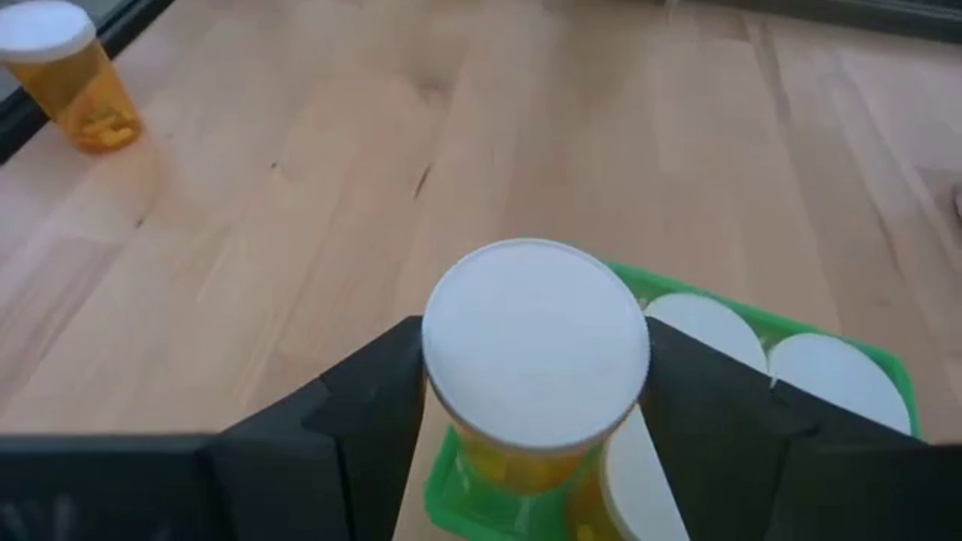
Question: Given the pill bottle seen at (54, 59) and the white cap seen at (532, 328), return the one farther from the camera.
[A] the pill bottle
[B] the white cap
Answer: A

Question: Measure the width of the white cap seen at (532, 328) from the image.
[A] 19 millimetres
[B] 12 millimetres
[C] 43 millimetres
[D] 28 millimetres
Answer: C

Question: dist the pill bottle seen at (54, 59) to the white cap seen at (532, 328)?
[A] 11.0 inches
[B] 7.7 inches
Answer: A

